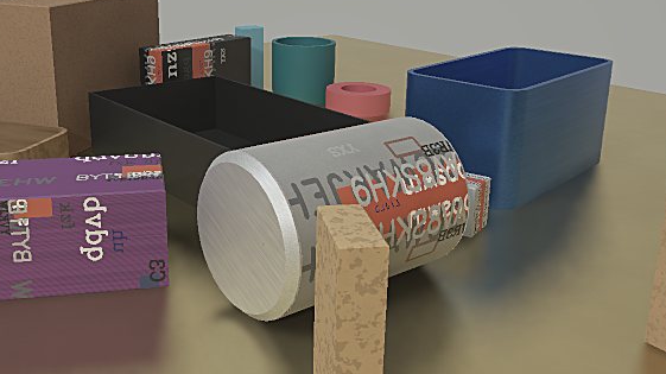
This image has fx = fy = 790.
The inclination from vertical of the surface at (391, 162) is 49 deg.
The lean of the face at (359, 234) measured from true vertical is 90 deg.
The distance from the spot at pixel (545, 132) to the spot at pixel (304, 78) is 28cm.
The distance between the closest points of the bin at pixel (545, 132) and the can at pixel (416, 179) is 8cm.
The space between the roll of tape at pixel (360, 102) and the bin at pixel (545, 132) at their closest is 11cm.
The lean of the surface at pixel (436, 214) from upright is 5 deg.
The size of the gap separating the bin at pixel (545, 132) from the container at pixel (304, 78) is 18cm.
